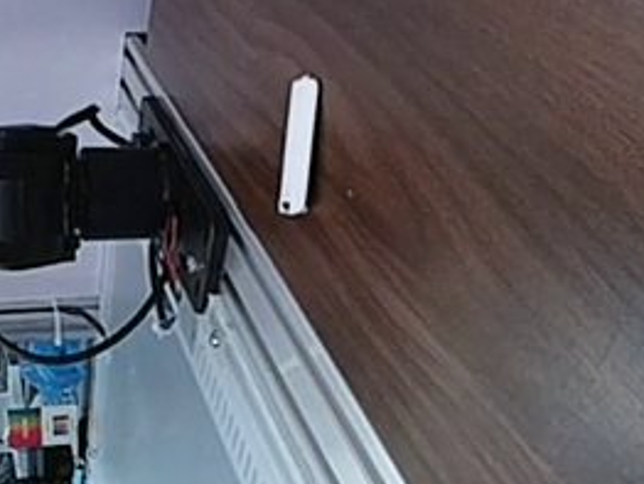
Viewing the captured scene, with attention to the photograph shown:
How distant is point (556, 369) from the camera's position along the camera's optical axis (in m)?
0.227

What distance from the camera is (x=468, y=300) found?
26.6 centimetres

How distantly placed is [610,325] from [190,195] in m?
0.339

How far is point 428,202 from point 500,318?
54 mm

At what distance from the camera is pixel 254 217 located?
1.445 feet

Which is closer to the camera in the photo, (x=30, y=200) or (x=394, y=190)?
(x=394, y=190)

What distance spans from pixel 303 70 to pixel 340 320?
11.8 cm

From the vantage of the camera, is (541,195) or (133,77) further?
(133,77)

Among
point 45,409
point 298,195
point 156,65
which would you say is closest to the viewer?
point 298,195

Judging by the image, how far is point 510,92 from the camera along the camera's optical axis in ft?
0.801

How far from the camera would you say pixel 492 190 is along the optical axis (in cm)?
25.4

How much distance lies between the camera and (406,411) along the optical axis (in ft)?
0.993

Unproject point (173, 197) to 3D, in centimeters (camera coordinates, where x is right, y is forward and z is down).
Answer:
(-9.5, 52.9, -2.9)

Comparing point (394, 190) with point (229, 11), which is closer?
point (394, 190)

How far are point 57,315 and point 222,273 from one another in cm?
40.0

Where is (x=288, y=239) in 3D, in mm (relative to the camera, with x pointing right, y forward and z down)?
(-16, 399, -1)

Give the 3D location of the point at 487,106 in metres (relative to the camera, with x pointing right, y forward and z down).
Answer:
(0.051, 0.254, -0.042)

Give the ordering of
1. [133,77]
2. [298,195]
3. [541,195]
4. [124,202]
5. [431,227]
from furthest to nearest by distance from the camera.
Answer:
[133,77], [124,202], [298,195], [431,227], [541,195]

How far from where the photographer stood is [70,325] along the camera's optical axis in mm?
831

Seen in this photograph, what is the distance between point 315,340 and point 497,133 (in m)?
0.156

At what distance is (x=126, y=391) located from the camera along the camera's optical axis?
0.726 metres

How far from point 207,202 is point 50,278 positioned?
0.376 metres

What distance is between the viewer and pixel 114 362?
2.557 ft
